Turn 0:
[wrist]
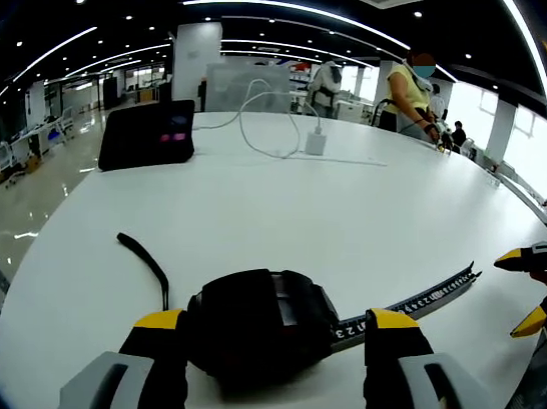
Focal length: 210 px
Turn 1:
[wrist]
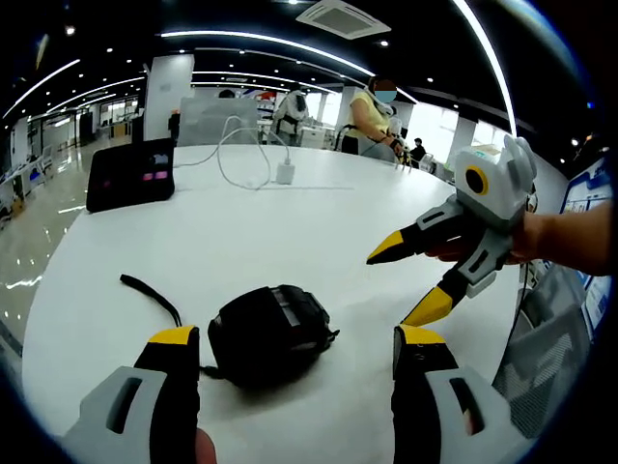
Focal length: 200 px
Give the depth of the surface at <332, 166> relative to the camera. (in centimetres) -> About 84.9 centimeters
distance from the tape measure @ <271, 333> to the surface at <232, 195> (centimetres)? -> About 39.1 centimeters
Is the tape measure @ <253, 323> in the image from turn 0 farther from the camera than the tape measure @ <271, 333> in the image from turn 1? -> No
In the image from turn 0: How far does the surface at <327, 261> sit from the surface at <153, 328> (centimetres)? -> About 19.1 centimeters
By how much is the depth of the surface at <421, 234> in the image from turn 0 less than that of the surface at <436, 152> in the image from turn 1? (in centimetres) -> 431.8 centimeters
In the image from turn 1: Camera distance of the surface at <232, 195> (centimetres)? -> About 43.8 centimeters
